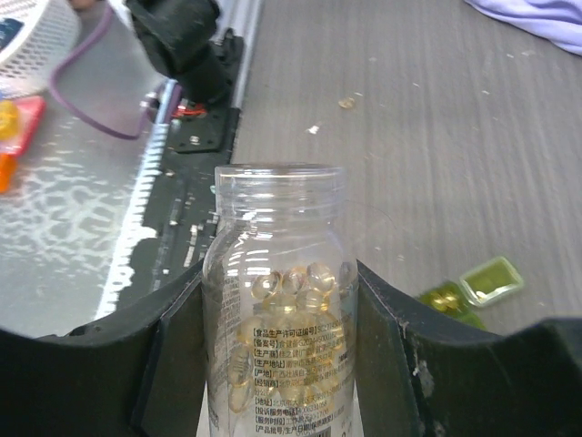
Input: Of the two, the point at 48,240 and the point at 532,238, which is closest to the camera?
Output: point at 532,238
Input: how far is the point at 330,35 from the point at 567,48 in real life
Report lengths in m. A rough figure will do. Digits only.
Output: 0.27
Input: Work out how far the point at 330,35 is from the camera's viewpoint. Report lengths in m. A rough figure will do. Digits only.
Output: 0.48
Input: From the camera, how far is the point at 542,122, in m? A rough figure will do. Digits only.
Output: 0.35
